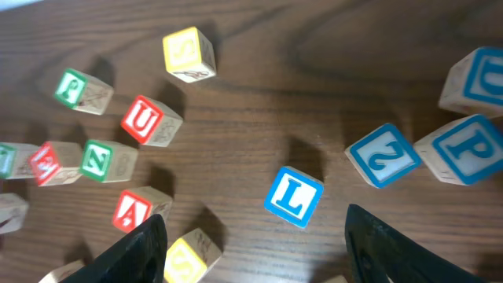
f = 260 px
Q: Suppose someone exchanges the positions of the fish-picture cube at column 383, row 156 and the yellow cube at column 194, row 254; where would the yellow cube at column 194, row 254 sit relative to the fish-picture cube at column 383, row 156 in the photo, left or right?
A: right
Q: If you average the pixel positions of the fish-picture cube at column 383, row 156 and the yellow cube at column 194, row 254, is the result to the left or right of the fish-picture cube at column 383, row 156?
A: left
Q: After a quarter turn clockwise of the image, which of the yellow cube at column 194, row 254 or the fish-picture cube at column 383, row 156 lies closer to the left edge?
A: the yellow cube
